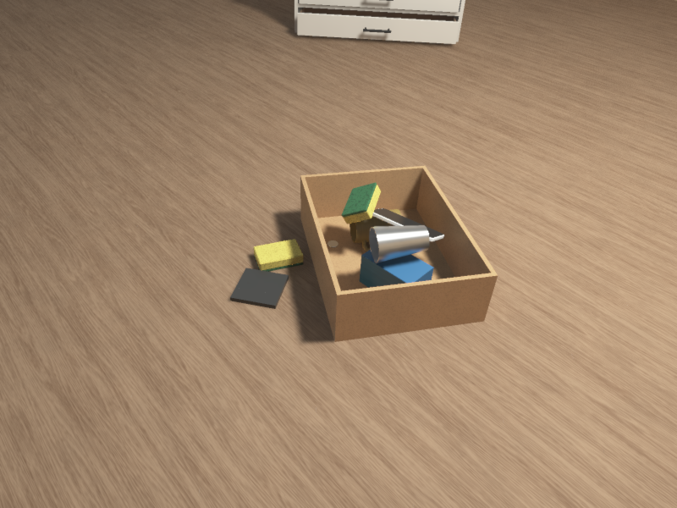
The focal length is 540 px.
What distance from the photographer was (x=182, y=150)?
5.056 feet

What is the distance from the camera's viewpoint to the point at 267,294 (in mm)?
1081

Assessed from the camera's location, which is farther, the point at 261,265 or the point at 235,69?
the point at 235,69

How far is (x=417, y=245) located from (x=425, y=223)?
274mm

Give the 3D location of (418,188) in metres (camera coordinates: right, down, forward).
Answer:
(0.195, -0.160, 1.311)

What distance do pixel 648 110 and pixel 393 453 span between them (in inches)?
65.30

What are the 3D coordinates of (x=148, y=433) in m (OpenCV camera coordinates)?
(-0.297, 0.281, 0.842)

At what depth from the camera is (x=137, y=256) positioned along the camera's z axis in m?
1.170

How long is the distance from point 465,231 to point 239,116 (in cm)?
94.5

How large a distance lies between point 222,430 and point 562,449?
0.535 meters

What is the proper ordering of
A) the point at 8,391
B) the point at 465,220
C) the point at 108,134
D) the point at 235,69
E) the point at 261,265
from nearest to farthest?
the point at 8,391, the point at 261,265, the point at 465,220, the point at 108,134, the point at 235,69

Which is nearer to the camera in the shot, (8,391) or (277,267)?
(8,391)

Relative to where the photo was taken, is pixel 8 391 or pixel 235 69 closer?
pixel 8 391

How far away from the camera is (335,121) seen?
172.2cm

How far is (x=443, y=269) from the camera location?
3.840 ft

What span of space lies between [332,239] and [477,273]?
351mm

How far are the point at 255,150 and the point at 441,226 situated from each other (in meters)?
0.636

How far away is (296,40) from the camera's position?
2323mm

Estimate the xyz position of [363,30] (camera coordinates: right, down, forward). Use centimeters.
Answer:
(10.5, -93.7, 226.3)

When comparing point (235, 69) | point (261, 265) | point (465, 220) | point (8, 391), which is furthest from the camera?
point (235, 69)

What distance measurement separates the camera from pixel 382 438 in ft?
2.788

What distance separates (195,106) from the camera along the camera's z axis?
1.771 metres

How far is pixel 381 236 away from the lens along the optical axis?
101.7cm
